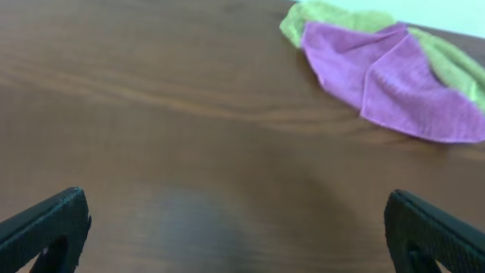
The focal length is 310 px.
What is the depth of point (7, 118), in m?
0.281
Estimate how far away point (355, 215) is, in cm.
26.9
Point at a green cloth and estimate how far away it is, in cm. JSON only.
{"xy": [460, 74], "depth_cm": 42.2}
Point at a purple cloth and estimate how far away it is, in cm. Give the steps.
Position in the image: (371, 65)
Endpoints: (360, 113), (424, 56)
Size in pixels = sqrt((424 - 360)^2 + (113 - 56)^2) = 86 px
True size: about 11.0 cm
Depth = focal length * true size / size in pixels = 310 * 11.0 / 86 = 39.7 cm
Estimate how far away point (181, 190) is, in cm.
25.9
